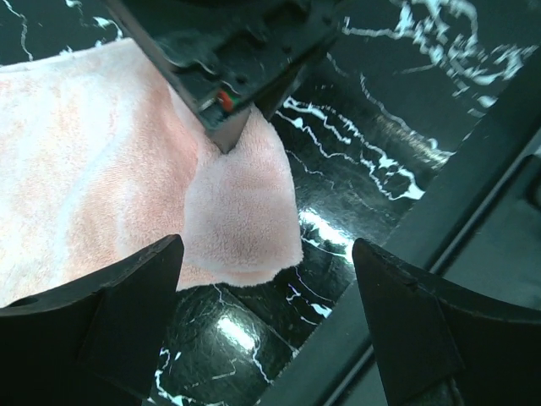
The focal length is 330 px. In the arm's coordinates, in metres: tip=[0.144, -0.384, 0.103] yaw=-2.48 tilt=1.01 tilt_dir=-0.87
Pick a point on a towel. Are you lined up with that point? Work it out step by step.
Towel: at (112, 168)
Going straight down, the gripper lands at: (272, 249)
Offset right in the image ≈ -0.117 m
Offset up in the image ≈ 0.056 m
Image right, in the arm's axes = (cos(yaw), sin(yaw)) = (cos(-2.48), sin(-2.48)) = (-0.789, -0.614)
Image up, in the arm's axes = (-sin(yaw), cos(yaw)) = (0.614, -0.789)
Move = offset right × image right + offset up × image up = -0.117 × (-0.789, -0.614) + 0.056 × (0.614, -0.789) = (0.127, 0.028) m
New position = tip + move = (0.144, -0.384) + (0.127, 0.028) = (0.271, -0.356) m
Length of the move = √(0.127² + 0.028²) = 0.130 m
Lined up (within 0.02 m)? 0.130 ≥ 0.02, so no
